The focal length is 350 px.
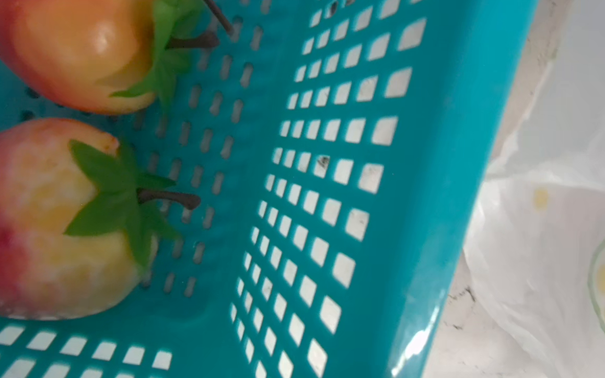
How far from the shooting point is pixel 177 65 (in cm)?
13.0

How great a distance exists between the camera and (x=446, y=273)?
0.06m

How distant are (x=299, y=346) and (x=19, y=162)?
0.10m

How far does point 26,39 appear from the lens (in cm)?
10.4

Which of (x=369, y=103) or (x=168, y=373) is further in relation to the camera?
(x=168, y=373)

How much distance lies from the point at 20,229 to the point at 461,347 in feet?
0.67

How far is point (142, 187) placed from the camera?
0.13 m

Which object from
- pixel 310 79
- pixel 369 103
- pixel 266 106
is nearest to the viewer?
pixel 369 103

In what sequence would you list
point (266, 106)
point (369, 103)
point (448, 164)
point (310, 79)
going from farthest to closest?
point (266, 106) → point (310, 79) → point (369, 103) → point (448, 164)

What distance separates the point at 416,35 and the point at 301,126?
59mm

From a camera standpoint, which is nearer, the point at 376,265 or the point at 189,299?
the point at 376,265

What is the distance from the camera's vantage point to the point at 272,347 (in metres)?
0.11

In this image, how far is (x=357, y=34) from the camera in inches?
4.22

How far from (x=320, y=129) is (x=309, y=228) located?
3.1 centimetres

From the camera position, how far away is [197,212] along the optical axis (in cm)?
15.7

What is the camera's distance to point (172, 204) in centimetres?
15.5

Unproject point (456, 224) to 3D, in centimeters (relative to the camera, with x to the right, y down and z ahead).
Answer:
(2.9, 0.6, 6.4)

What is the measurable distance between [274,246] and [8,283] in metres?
0.08

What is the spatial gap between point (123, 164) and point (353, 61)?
0.268 feet

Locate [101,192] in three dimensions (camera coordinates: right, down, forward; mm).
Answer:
(-62, 1, 116)

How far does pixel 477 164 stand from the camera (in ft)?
0.21

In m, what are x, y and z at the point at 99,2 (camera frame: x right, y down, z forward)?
(-0.056, -0.048, 0.106)

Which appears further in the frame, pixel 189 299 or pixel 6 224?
pixel 189 299
